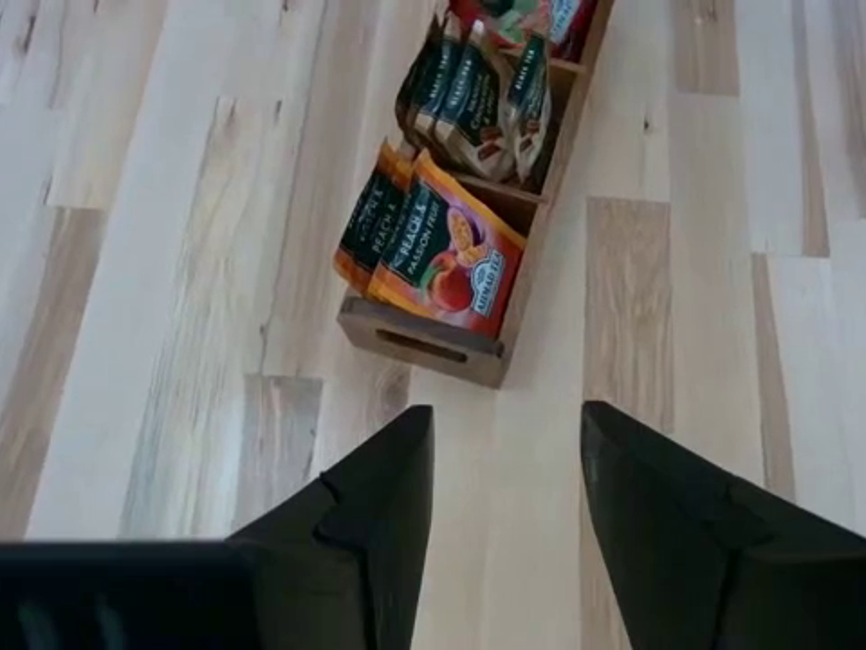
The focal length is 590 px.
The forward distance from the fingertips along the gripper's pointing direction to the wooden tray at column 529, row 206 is 18.2 cm.
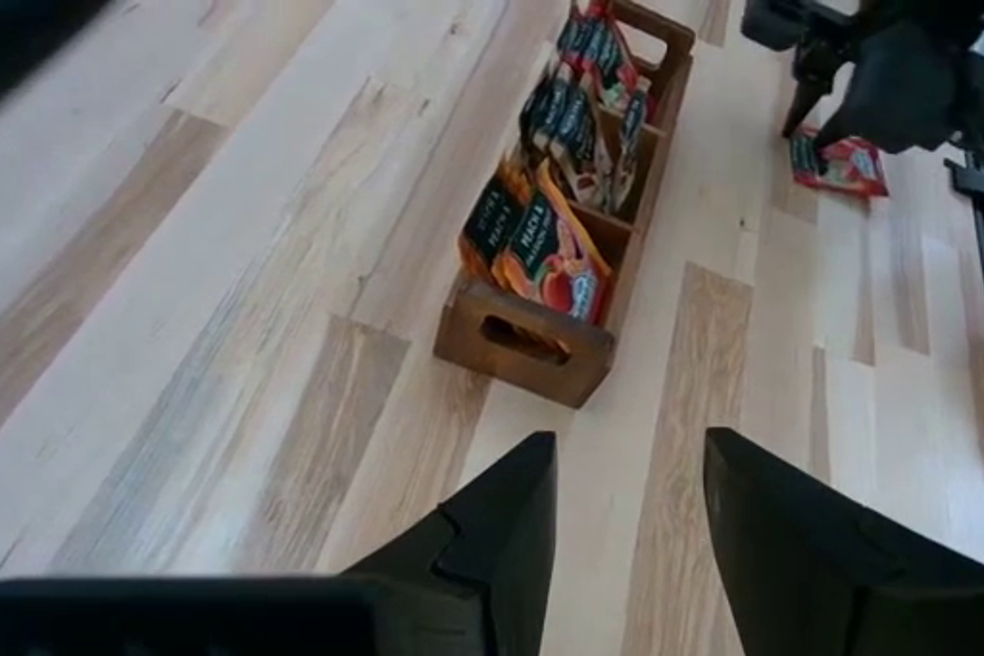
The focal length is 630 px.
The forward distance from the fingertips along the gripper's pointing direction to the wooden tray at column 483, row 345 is 17.2 cm.
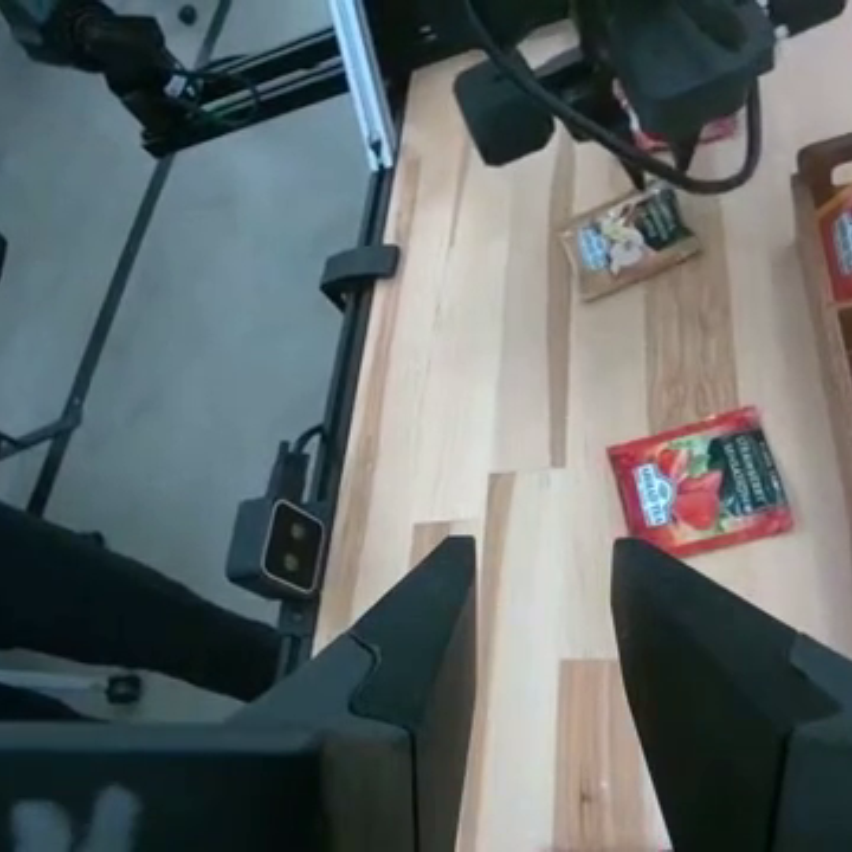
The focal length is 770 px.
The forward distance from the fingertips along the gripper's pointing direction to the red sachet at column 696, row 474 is 24.4 cm.
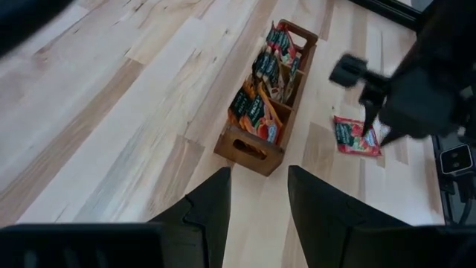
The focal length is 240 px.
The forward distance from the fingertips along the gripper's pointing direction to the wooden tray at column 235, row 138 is 15.7 cm.
